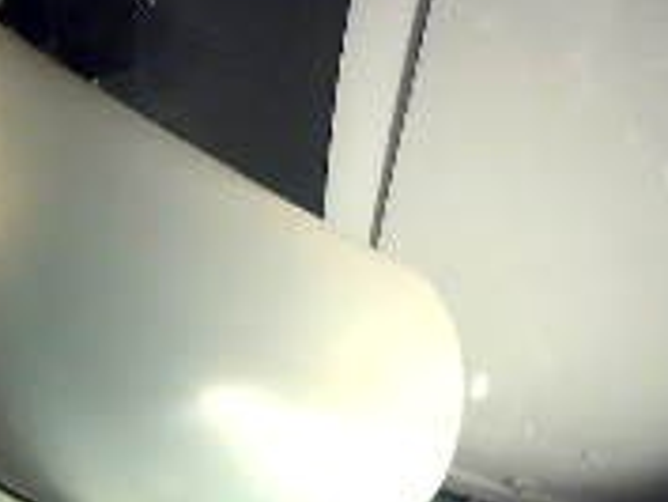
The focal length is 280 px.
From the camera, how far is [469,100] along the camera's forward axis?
43.5 centimetres

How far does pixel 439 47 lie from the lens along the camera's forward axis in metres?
0.412

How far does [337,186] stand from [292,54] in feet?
1.094

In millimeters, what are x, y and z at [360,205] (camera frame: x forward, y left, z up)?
(673, -62, 108)

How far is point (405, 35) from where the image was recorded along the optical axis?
0.432 metres

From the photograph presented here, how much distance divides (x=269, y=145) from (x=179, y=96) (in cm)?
18.0

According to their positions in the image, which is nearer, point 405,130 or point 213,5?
point 213,5

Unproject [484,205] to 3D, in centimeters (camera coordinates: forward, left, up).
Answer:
(52.8, -31.1, 9.2)

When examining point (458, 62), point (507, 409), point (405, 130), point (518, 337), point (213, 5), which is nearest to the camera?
point (213, 5)

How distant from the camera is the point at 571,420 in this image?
727 mm

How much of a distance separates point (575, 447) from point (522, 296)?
995 mm

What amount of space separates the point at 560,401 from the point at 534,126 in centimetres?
91.3

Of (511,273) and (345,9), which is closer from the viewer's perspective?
(345,9)

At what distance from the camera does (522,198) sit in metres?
0.475

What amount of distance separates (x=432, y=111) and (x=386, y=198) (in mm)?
228

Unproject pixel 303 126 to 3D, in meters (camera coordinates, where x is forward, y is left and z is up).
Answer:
(0.501, 0.063, 0.228)

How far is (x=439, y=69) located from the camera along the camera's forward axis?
0.436 m

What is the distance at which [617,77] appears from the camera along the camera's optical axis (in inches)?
10.11

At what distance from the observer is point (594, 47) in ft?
0.837

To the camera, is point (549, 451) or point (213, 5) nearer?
point (213, 5)

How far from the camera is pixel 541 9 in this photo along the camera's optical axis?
274 mm

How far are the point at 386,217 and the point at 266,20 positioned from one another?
0.489m

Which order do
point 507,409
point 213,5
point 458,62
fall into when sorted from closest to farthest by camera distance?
point 213,5, point 458,62, point 507,409
